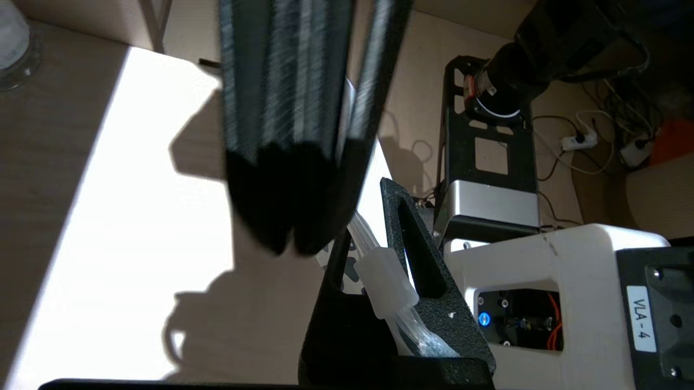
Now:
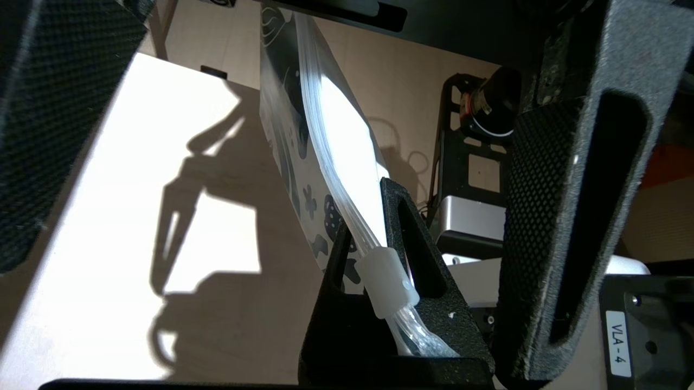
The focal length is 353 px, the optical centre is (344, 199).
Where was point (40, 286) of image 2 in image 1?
[51, 287]
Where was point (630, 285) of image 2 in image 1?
[651, 258]
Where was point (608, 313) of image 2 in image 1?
[629, 288]
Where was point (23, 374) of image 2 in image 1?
[40, 374]
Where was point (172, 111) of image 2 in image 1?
[172, 105]
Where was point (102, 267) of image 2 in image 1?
[111, 265]
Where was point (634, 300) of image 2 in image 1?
[656, 273]
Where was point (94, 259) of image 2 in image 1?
[103, 257]
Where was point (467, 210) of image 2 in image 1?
[475, 194]
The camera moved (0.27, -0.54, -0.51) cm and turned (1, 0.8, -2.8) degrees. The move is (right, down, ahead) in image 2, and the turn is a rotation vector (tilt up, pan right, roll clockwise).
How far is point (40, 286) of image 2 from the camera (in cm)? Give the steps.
In image 1: (51, 287)
Lens distortion: small
Without the rotation = (51, 287) rotated by (-1, -0.8, 2.8) degrees = (37, 280)
Parallax in y = 280 - 286 = -6 px, too small to triangulate
Estimated depth ≈ 22.0 cm
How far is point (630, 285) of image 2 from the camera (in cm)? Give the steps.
In image 1: (651, 258)
Lens distortion: too large to triangulate
Estimated depth ≈ 23.6 cm
